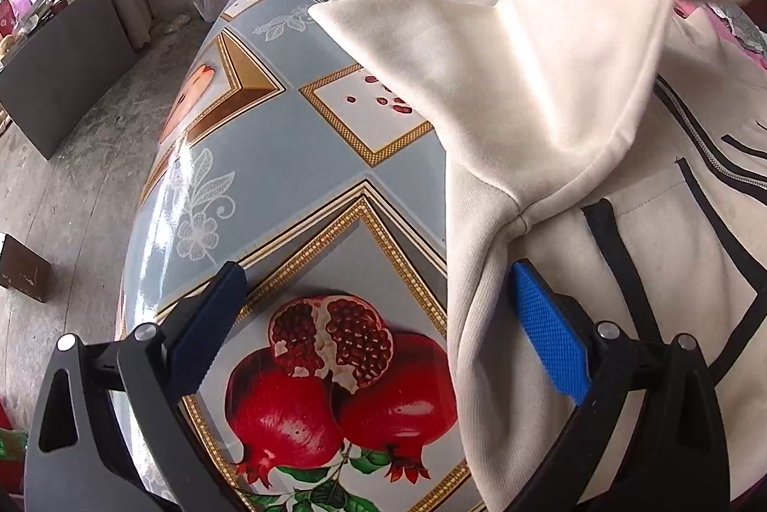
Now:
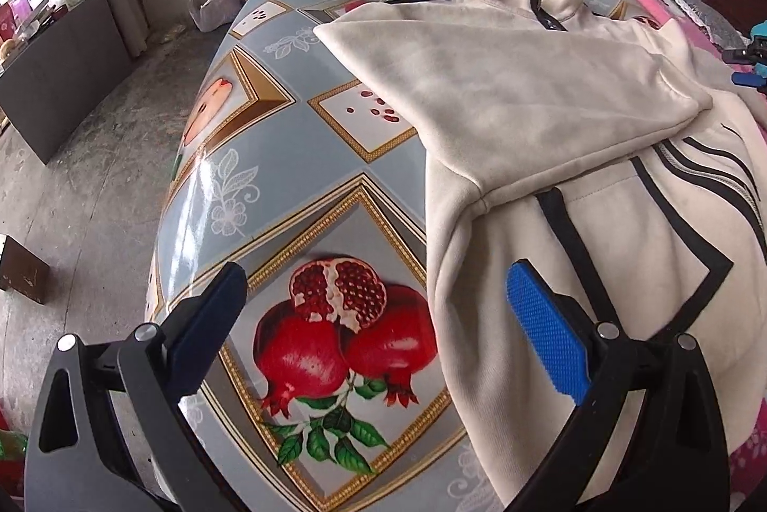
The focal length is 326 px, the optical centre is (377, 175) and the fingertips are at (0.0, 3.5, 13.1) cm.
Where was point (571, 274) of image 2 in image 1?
[620, 302]
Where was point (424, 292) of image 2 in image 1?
[443, 340]
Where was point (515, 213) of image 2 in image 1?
[559, 232]
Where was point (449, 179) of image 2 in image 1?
[477, 190]
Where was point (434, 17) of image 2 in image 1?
out of view
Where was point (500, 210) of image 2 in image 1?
[542, 229]
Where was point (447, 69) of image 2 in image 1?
[466, 53]
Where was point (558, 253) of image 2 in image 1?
[606, 278]
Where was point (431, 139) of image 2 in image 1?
[451, 137]
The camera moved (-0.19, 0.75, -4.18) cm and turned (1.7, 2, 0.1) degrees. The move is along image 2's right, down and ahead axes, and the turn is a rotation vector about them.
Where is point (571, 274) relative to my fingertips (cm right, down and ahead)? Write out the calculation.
Match in image 1: (620, 302)
Lens distortion: too large to triangulate
Depth by eye ≈ 14.2 cm
Right of the camera ≈ 10.1 cm
Down from the camera ≈ 5.1 cm
From the fingertips = (right, down, depth) - fingertips = (10.1, 5.1, 14.2) - (0.0, 3.5, 13.1) = (10.1, 1.6, 1.1) cm
Between the fingers? no
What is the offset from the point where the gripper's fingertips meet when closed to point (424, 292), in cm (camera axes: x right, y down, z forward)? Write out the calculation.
Match in image 1: (443, 340)
Lens distortion: too large to triangulate
Depth by eye ≈ 14.5 cm
Right of the camera ≈ 2.2 cm
Down from the camera ≈ 5.5 cm
From the fingertips = (right, down, depth) - fingertips = (2.2, 5.5, 14.5) - (0.0, 3.5, 13.1) = (2.2, 2.0, 1.4) cm
Between the fingers? no
